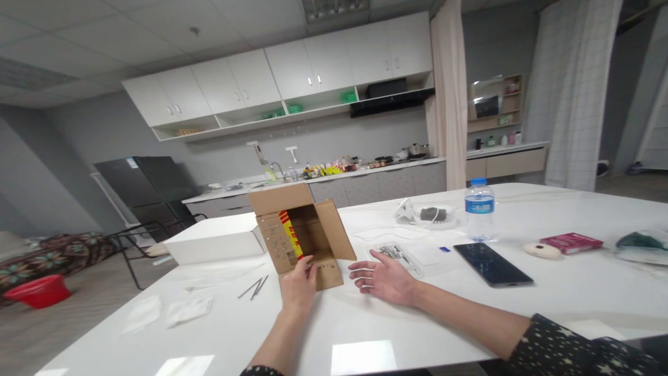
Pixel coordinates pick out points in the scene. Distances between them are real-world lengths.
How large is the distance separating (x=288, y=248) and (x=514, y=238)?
0.609 m

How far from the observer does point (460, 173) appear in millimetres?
2062

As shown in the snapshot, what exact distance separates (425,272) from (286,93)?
2.580 m

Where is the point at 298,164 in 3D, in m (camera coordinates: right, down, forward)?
(-0.496, -0.429, 2.850)

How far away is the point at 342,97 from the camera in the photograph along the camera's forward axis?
235.7 cm

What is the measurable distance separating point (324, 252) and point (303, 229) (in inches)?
4.62

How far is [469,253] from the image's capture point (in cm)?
55.5

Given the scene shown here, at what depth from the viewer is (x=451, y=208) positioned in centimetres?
65.9

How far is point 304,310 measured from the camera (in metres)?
0.341

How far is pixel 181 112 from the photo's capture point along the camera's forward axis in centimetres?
244.1

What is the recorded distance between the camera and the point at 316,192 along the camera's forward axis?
243.4cm

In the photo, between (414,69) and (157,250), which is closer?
(157,250)

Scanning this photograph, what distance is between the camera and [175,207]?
290.3 centimetres

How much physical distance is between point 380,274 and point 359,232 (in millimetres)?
321

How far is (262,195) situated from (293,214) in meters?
0.181

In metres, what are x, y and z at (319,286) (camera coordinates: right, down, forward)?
(-0.035, 0.314, 0.444)

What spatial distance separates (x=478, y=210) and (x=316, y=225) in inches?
18.52

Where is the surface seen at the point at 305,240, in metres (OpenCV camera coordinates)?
(-0.093, 0.230, 0.638)

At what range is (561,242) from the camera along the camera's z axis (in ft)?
1.414
